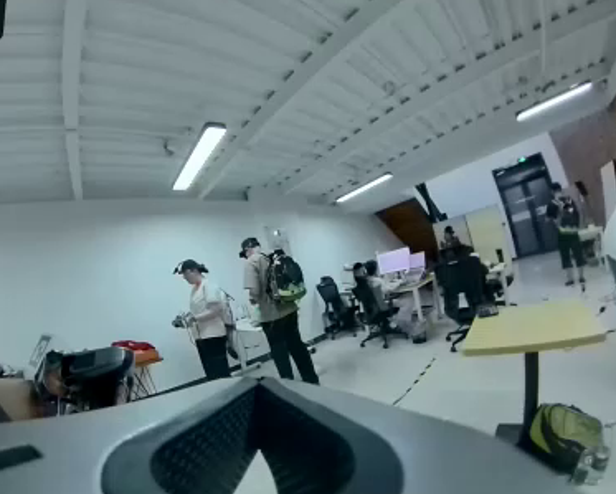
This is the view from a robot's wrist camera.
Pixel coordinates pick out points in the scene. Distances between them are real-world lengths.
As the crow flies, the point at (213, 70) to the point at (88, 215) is 2.4 m.
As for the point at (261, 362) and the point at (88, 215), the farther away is the point at (261, 362).
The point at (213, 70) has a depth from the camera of 1.7 m.
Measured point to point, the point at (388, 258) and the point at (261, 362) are 2.8 m apart.
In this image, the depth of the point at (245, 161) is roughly 3.4 m.
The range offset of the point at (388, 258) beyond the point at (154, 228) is 1.5 m.
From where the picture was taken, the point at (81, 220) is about 2.3 m away.
